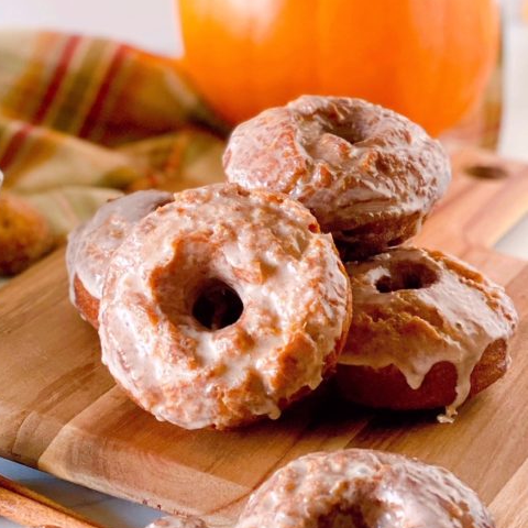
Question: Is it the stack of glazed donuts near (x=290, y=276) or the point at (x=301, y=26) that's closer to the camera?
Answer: the stack of glazed donuts near (x=290, y=276)

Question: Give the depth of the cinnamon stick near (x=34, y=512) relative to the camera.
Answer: 66.1 cm

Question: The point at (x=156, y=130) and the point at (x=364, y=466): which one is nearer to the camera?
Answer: the point at (x=364, y=466)

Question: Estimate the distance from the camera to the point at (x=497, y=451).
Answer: 67.3 cm

